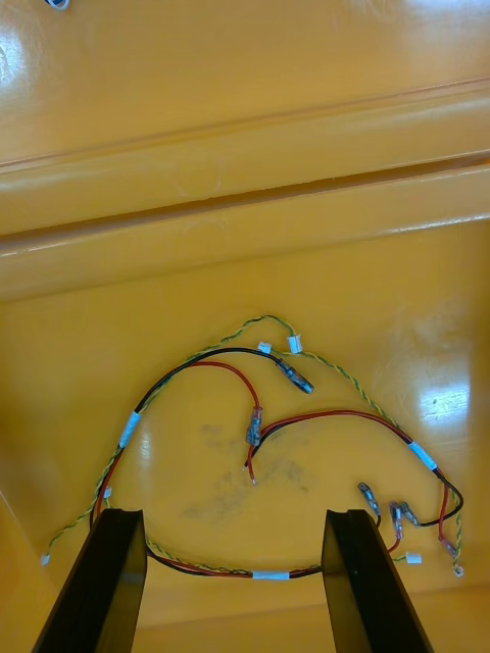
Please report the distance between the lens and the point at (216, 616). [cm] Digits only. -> 28.1
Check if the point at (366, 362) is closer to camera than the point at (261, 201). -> No
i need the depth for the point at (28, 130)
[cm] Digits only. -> 15.2
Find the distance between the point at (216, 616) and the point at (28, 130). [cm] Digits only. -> 31.5
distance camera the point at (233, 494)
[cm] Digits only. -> 23.2
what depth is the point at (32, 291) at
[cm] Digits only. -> 11.4
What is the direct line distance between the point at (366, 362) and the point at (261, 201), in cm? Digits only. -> 12.2
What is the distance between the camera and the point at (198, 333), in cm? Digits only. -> 19.0
